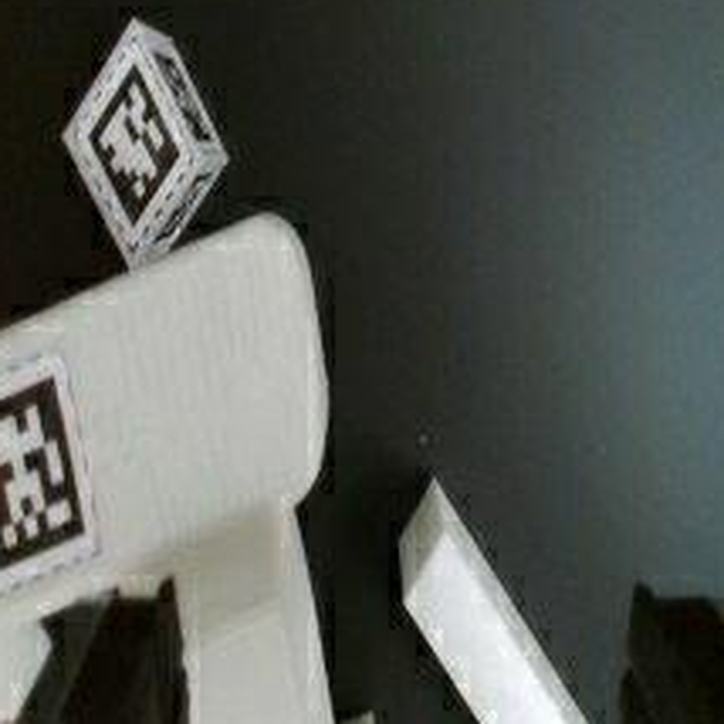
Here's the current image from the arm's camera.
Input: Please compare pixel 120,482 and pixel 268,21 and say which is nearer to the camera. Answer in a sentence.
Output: Between pixel 120,482 and pixel 268,21, the one that comes first in depth is pixel 120,482.
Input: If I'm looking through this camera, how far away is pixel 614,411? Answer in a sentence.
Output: The camera sees pixel 614,411 at a depth of 204 mm.
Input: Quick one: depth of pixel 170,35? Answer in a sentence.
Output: The estimated depth of pixel 170,35 from the camera is 188 mm.
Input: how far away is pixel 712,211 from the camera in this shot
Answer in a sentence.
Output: The depth of pixel 712,211 is 195 mm.
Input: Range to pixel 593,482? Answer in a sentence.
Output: From where the picture was taken, pixel 593,482 is about 208 mm away.
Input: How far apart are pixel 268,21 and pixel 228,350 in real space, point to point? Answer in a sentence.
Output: From pixel 268,21 to pixel 228,350 it is 101 mm.
